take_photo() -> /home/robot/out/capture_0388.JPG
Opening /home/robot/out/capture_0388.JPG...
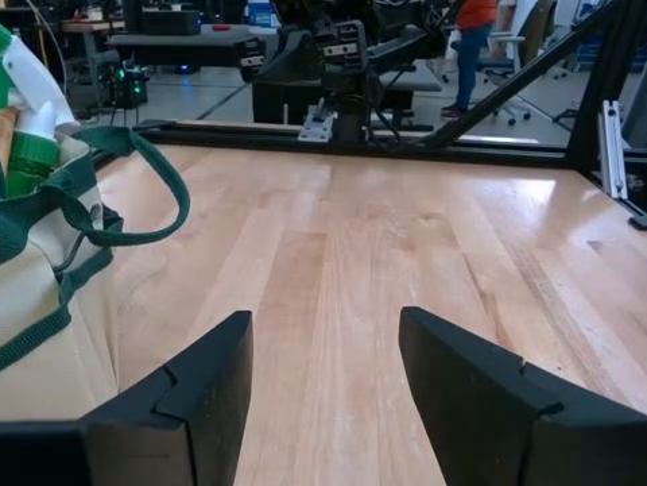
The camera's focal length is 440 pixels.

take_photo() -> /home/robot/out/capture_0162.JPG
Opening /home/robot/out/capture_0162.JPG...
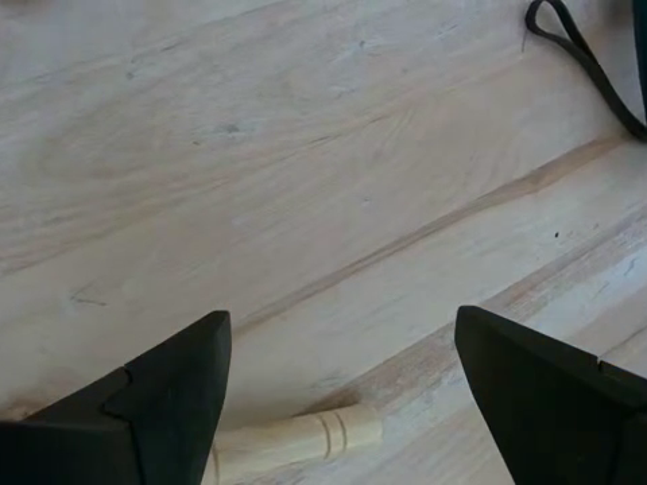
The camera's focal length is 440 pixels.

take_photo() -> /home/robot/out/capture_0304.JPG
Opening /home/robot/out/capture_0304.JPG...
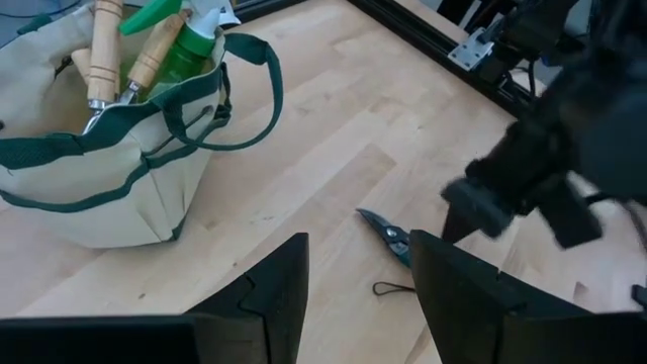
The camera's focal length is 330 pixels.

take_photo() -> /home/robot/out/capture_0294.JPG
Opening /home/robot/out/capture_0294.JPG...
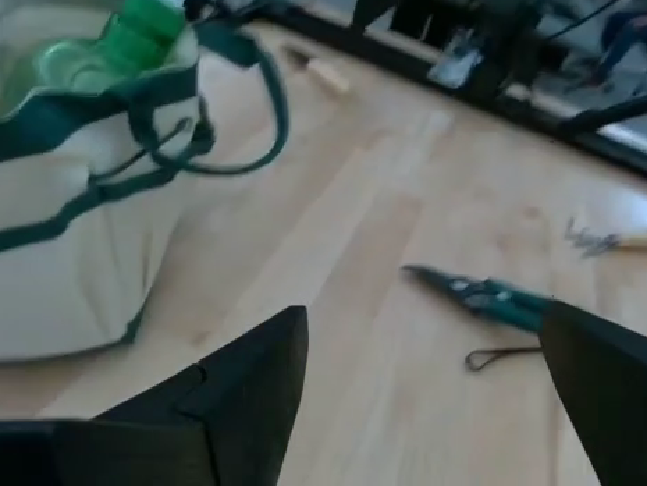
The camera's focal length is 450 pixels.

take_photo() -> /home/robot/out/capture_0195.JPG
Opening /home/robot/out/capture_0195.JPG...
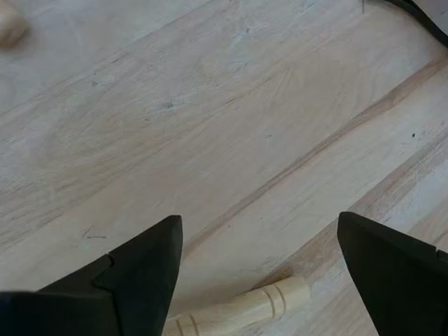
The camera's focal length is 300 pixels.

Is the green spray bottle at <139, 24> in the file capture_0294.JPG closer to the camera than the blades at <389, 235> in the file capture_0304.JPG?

yes

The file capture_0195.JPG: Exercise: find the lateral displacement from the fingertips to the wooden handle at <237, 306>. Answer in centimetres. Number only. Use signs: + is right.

-0.6

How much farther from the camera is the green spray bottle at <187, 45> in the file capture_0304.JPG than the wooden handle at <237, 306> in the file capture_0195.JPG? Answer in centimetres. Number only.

12.8

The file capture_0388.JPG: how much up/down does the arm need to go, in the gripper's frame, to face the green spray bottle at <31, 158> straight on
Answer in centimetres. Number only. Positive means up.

+1.4

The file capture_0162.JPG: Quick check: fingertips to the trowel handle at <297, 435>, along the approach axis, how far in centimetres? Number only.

2.7

